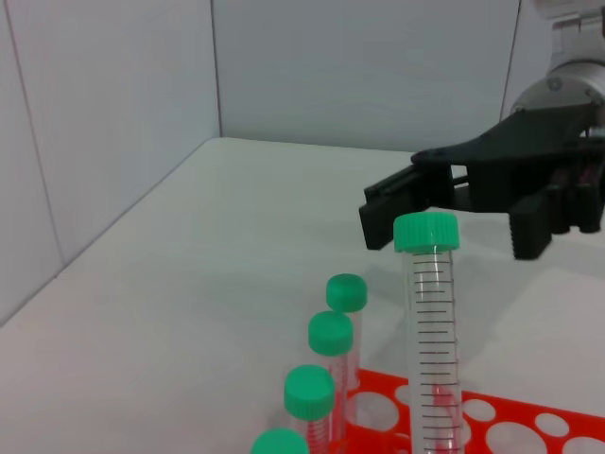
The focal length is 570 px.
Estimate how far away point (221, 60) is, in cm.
78.2
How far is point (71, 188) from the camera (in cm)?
51.4
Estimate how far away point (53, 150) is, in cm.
48.2
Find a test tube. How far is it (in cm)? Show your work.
Position in the image: (309, 383)
Opposite edges: (285, 409), (332, 409)
Size in the image = 332 - 285 = 47 px
Real size ≈ 1.9 cm
Depth = focal length * real size / size in the image = 570 * 1.9 / 47 = 23.0 cm
